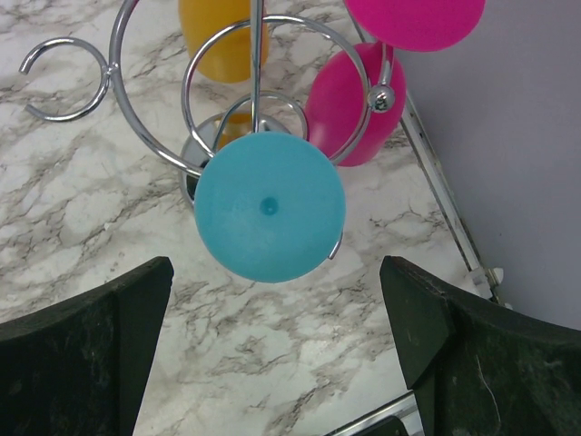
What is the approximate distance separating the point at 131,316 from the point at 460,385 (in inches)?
3.76

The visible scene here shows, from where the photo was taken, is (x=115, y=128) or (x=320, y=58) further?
(x=320, y=58)

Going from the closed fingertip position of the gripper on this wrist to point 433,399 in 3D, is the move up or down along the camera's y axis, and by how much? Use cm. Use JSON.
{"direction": "down", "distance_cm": 3.1}

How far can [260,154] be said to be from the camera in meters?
0.178

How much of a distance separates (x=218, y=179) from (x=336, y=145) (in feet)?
0.460

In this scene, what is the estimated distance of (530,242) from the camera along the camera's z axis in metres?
0.396

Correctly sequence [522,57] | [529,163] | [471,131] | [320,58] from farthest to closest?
[320,58] → [471,131] → [529,163] → [522,57]

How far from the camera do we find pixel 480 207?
0.455 m

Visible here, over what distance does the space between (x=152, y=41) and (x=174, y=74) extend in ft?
0.169

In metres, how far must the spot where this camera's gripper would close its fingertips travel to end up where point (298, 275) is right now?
0.028

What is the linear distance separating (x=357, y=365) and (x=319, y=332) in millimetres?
58

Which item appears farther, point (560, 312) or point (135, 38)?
point (135, 38)

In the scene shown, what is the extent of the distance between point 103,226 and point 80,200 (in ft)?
0.134

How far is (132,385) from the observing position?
11.3cm

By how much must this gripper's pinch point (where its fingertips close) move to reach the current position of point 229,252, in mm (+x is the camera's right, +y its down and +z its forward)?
(-23, -3, 20)

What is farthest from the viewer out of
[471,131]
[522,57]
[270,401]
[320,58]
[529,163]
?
[320,58]

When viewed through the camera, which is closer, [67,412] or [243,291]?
[67,412]

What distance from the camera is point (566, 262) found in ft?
1.192

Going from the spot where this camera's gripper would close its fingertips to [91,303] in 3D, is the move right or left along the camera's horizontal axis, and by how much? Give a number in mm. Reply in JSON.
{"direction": "left", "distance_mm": 47}

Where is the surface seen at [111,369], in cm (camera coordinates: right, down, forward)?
(-5.1, 4.2, 10.0)

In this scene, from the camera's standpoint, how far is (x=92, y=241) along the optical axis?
1.302 feet

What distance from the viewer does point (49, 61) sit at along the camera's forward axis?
41.9cm

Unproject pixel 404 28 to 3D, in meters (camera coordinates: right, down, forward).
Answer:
(0.055, -0.094, 0.175)

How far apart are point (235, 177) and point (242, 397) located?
0.307 metres

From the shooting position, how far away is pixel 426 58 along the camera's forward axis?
446 millimetres

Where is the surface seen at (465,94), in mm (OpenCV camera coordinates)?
(198, -144, 406)

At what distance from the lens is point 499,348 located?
0.213ft
